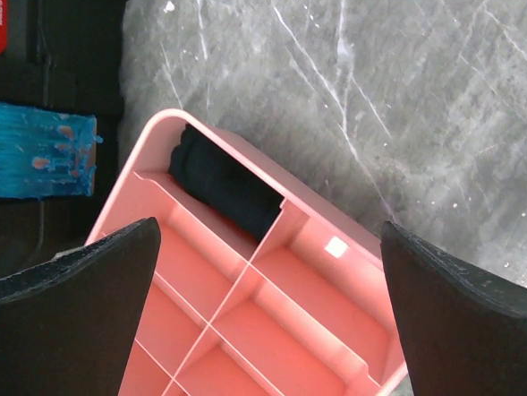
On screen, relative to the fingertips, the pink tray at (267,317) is lower.
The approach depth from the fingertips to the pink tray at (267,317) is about 0.04 metres.
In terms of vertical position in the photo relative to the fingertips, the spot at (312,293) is further down.
